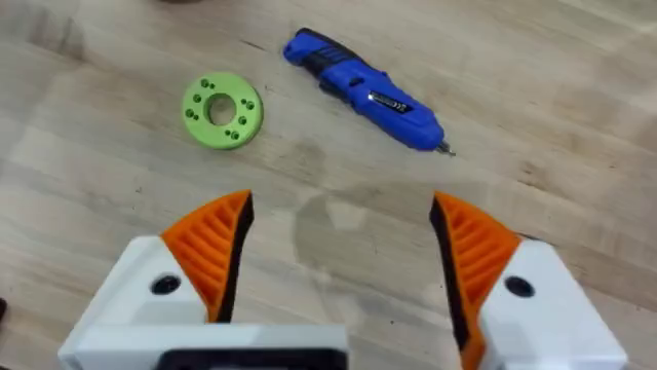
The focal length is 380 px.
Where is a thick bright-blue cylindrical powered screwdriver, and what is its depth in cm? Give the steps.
Location: (365, 89)
Opposite edges: (291, 38), (448, 145)
Apparent size = sqrt((448 - 291)^2 + (145 - 38)^2) = 190 px
True size ≈ 21.8 cm
Distance from the camera = focal length * true size / apparent size = 380 * 21.8 / 190 = 43.6 cm
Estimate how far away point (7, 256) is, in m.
0.435
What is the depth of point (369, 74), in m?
0.410
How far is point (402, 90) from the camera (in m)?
0.417
